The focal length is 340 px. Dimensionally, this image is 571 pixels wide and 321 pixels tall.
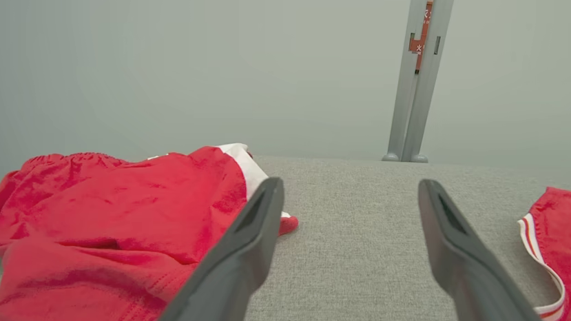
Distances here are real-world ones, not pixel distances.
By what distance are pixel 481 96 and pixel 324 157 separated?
0.36 m

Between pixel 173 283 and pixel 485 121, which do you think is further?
pixel 485 121

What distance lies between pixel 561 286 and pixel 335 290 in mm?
161

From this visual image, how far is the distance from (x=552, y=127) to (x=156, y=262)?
82.5cm

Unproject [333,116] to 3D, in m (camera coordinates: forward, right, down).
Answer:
(0.717, 0.104, -0.096)

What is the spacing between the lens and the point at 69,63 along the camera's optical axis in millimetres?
721

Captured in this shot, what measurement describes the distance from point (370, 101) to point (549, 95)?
1.273 feet

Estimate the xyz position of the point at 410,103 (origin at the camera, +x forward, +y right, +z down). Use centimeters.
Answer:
(69.1, 26.5, -12.3)

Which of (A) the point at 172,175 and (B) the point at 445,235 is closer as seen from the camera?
(B) the point at 445,235

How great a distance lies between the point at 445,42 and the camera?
2.058 feet

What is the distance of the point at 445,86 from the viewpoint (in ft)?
2.18

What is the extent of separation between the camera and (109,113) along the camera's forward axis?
2.500 ft

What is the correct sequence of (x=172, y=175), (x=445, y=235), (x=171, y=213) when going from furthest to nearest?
(x=172, y=175) → (x=171, y=213) → (x=445, y=235)

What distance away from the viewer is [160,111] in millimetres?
750

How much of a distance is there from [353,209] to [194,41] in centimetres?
50.4

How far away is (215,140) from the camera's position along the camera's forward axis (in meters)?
0.77

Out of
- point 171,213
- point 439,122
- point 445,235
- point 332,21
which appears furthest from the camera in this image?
point 439,122

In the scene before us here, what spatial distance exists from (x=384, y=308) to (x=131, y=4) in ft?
2.23

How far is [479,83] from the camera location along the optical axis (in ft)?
2.14

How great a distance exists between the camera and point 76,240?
0.26 metres

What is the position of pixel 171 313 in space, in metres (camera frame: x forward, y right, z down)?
(0.066, -0.021, 0.029)

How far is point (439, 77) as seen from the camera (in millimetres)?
658
